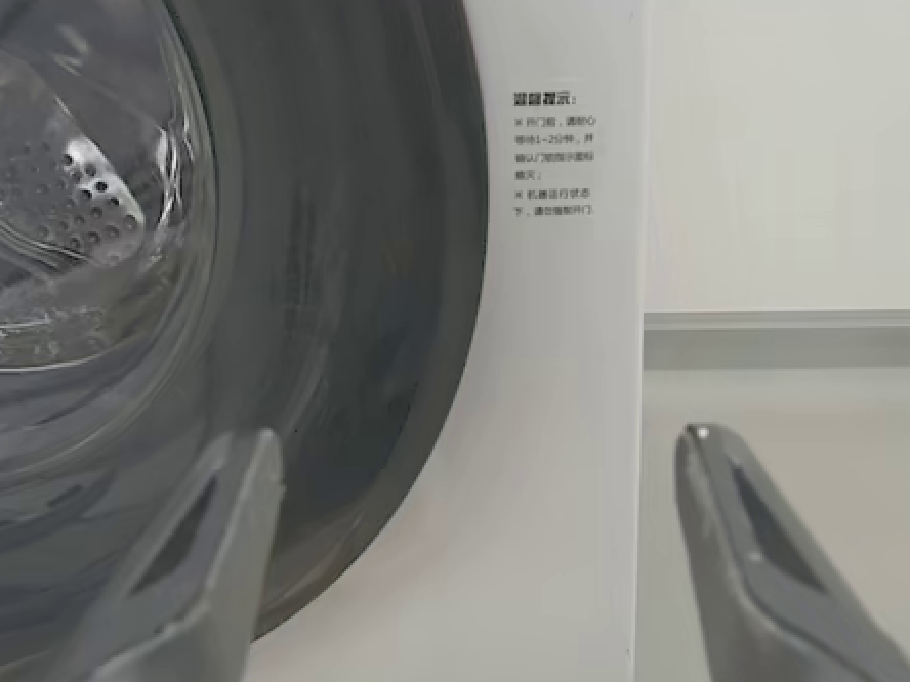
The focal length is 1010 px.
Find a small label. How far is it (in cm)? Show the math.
Pixel: (554, 125)
Endpoints: (554, 89), (554, 220)
Size in pixels = 220 - 89 = 131 px
Actual size ≈ 4.5 cm
Distance from the camera = focal length × actual size / size in pixels = 1010 × 4.5 / 131 = 34.7 cm
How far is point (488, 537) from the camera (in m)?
0.423
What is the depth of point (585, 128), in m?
0.345
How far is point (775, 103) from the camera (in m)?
0.924
